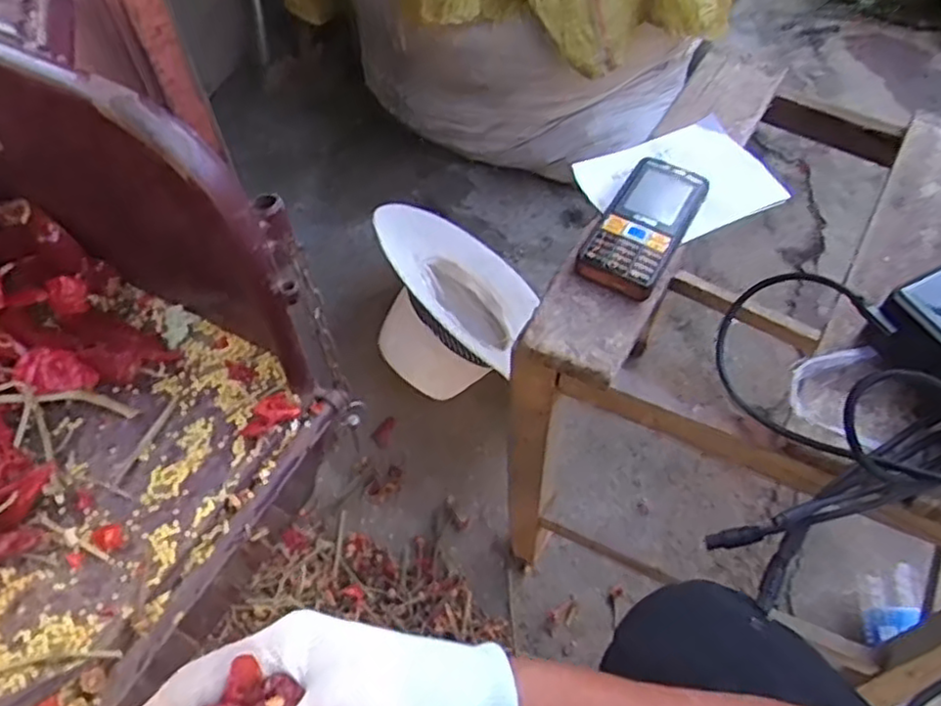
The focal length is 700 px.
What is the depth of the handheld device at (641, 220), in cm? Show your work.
Opposite edges: (678, 166), (607, 288)
Actual span ≈ 10.4 cm
Apparent span = √((678 - 607)² + (288 - 166)²) = 141 px
Depth = focal length · actual span / apparent span = 700 · 10.4 / 141 = 51.6 cm
